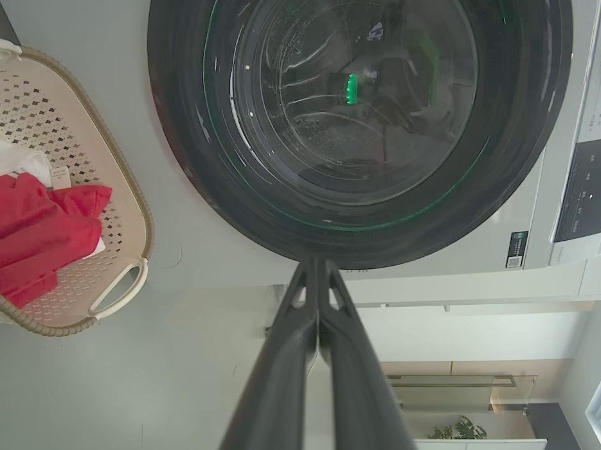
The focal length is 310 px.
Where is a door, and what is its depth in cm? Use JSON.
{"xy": [362, 119], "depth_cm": 42.9}
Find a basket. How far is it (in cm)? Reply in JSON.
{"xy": [124, 183], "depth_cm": 41.7}
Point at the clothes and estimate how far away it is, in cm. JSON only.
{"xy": [2, 222], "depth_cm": 26.4}
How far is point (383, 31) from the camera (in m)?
0.38
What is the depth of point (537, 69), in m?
0.30
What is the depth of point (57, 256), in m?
0.29
